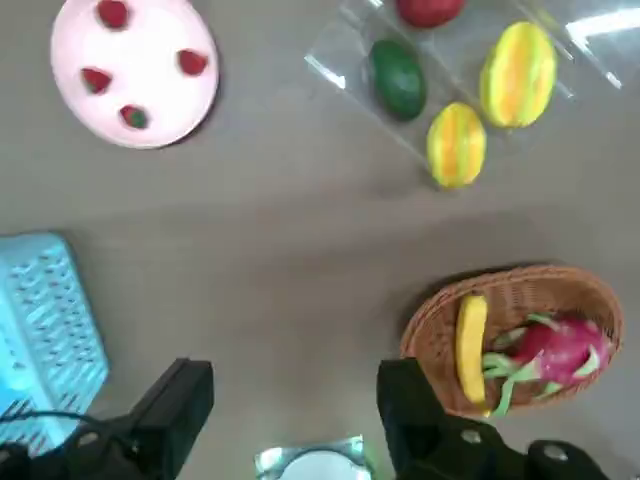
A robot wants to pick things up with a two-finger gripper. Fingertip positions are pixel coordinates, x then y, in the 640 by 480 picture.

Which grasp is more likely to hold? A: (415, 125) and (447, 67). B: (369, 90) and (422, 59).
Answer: B

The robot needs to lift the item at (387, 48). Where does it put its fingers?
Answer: [[367, 91], [426, 69]]

